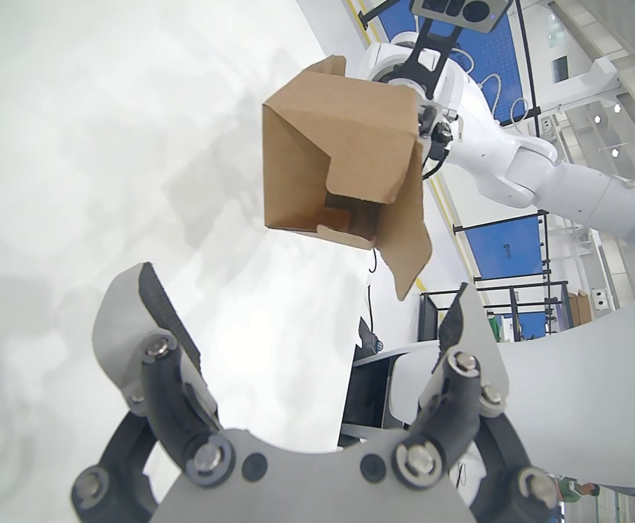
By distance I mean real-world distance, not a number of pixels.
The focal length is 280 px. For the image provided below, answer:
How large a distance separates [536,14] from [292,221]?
5.982 meters

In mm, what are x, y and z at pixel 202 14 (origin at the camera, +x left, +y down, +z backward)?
(130, -279, -305)

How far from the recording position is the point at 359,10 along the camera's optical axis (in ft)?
7.761

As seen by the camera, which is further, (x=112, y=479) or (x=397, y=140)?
(x=397, y=140)

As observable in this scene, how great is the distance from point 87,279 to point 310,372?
0.900ft

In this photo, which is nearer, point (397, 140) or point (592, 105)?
point (397, 140)

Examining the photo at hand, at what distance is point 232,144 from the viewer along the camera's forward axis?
317 mm

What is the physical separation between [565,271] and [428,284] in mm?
3075

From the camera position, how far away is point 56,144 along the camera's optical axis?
0.600 feet

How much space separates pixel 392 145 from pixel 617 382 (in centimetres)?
43.4

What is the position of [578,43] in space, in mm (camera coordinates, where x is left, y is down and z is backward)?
(-3809, -3205, -3718)

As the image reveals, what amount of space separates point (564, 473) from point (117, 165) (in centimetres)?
65.2

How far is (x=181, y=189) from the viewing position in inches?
10.08

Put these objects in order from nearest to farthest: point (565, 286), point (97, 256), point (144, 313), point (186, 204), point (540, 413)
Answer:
point (144, 313)
point (97, 256)
point (186, 204)
point (540, 413)
point (565, 286)

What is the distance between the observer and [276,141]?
0.506 ft

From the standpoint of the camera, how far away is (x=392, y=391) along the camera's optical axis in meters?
0.605

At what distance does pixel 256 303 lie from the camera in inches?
12.21

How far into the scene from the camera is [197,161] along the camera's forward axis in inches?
10.84

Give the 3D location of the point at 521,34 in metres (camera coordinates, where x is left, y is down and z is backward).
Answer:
(-1.672, -1.863, -2.156)

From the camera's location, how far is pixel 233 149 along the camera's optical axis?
1.036 ft

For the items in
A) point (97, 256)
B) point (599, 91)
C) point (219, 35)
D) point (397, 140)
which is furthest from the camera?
point (599, 91)

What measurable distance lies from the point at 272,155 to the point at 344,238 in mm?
66

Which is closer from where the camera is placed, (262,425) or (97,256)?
(97,256)
